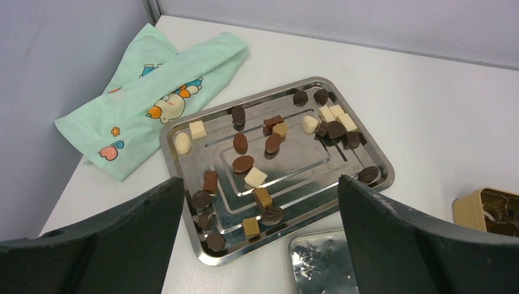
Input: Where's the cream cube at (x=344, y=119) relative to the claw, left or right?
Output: Right.
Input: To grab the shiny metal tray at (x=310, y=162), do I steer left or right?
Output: Right.
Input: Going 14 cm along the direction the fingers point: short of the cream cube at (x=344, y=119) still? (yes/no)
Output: Yes.
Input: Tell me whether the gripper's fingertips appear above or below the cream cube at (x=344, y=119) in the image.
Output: Below.
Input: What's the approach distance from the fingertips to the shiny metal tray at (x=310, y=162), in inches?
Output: 7.5 in.
